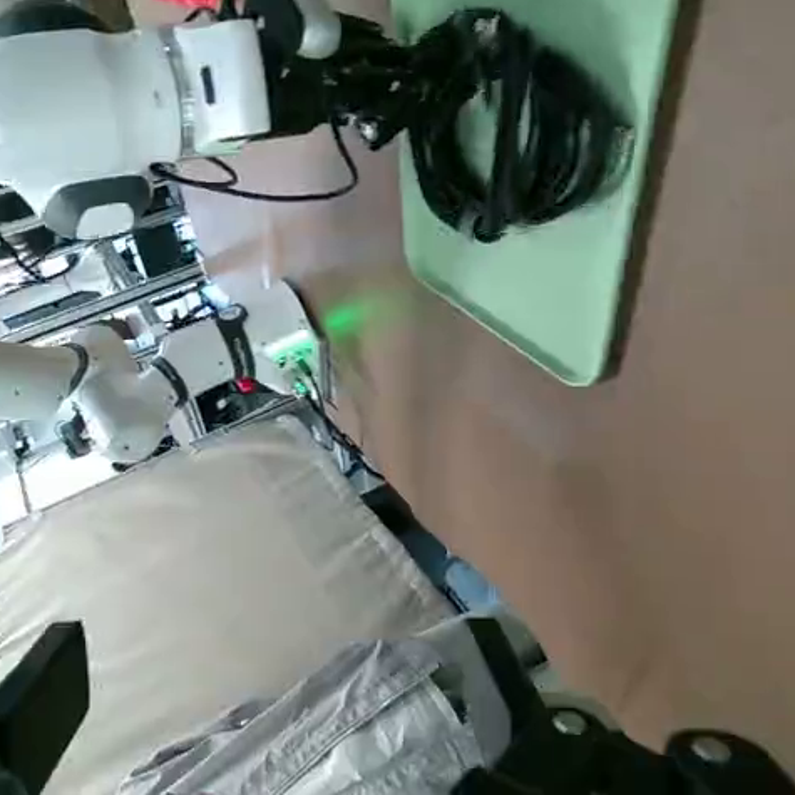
**Question:** What's the straight-line gap from fingertip to the green tray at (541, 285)?
A: 0.254 metres B: 0.443 metres C: 0.772 metres
**Answer:** B

